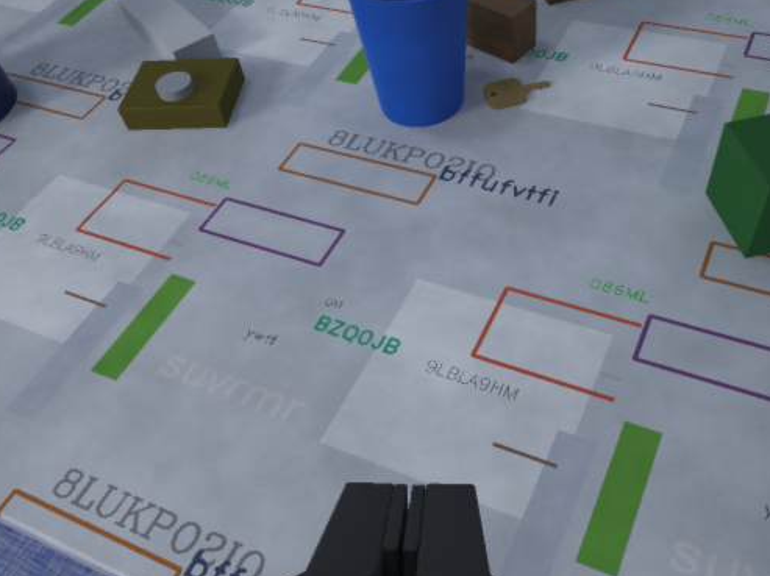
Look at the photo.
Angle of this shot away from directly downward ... 42°
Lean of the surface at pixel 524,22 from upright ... 1°
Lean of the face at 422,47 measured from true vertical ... 5°
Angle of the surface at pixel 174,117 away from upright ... 0°
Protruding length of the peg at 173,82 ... 0.3 in
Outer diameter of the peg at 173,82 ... 1.0 in
